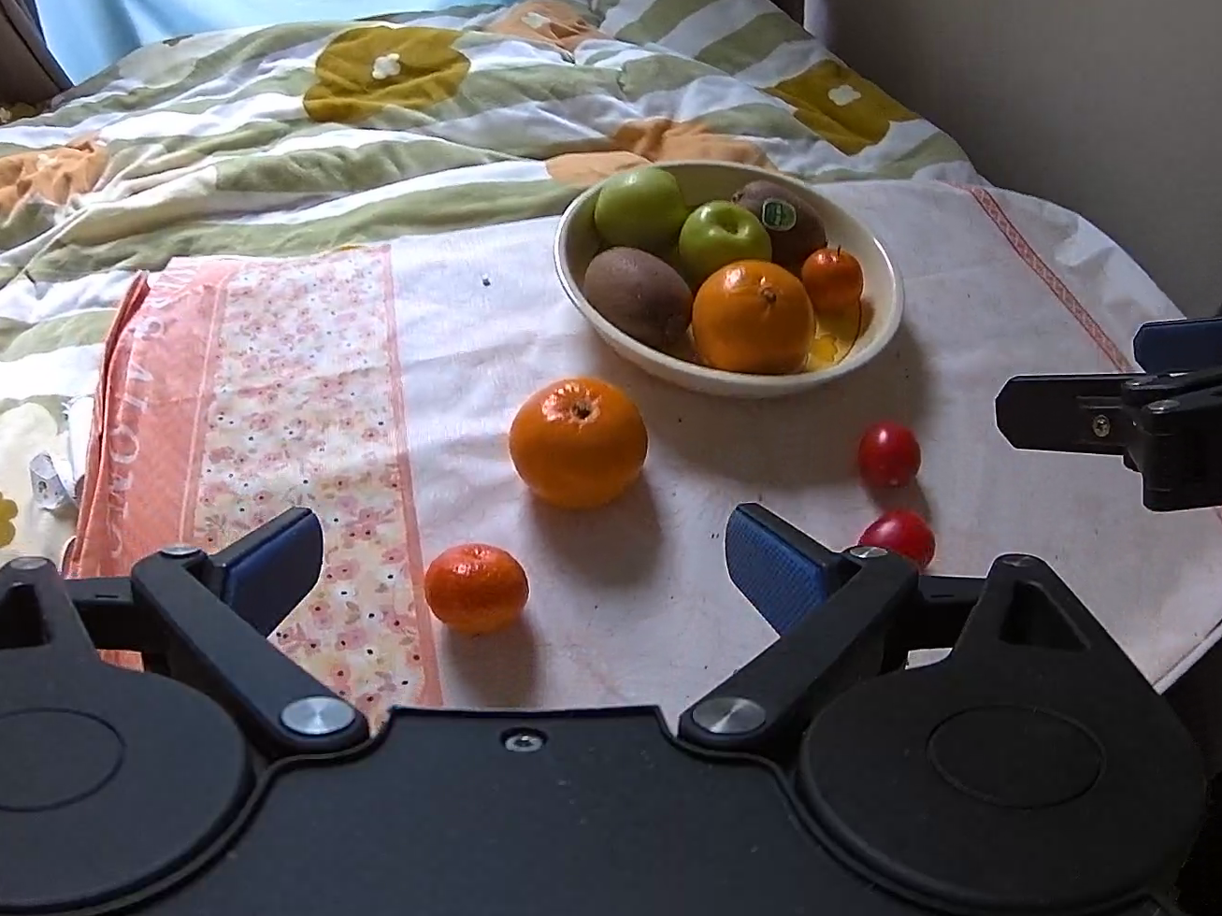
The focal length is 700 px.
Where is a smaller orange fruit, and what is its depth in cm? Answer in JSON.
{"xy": [475, 583], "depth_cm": 24.9}
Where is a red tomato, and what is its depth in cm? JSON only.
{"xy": [890, 449], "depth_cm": 28.9}
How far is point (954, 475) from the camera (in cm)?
30.0
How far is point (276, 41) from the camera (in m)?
1.056
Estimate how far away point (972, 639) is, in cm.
6.8
